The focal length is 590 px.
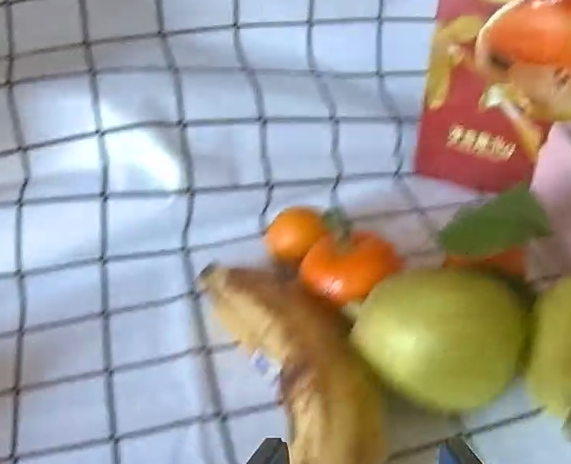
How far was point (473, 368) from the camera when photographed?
0.699 feet

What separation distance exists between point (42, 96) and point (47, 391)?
15.5 centimetres

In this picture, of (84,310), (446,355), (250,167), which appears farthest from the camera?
(250,167)

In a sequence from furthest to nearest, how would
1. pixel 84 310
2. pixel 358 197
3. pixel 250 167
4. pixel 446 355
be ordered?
pixel 358 197 → pixel 250 167 → pixel 84 310 → pixel 446 355

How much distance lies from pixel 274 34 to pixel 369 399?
24.7 cm

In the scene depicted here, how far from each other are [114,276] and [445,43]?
0.750 feet

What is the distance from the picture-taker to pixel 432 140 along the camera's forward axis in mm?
364

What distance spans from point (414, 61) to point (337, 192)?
114 millimetres

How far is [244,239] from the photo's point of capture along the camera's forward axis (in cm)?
33.3

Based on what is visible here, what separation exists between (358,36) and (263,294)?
20.7cm

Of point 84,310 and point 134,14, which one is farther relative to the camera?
point 134,14

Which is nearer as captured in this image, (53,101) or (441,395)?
(441,395)

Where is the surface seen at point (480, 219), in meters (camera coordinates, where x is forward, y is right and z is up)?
(0.245, 0.084, 0.007)

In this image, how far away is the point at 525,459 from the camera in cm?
21.3

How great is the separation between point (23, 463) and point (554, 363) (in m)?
0.221

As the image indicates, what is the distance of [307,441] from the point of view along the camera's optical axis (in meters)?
0.196

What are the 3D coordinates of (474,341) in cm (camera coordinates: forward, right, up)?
(21.2, 7.1, -4.1)

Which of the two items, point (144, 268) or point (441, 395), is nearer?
point (441, 395)

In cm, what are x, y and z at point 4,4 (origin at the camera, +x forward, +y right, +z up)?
(31.1, -17.3, 14.1)

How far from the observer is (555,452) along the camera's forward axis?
0.214 metres

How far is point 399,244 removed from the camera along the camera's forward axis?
32.7 cm

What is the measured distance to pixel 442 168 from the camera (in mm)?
371

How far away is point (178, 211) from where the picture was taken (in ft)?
1.038
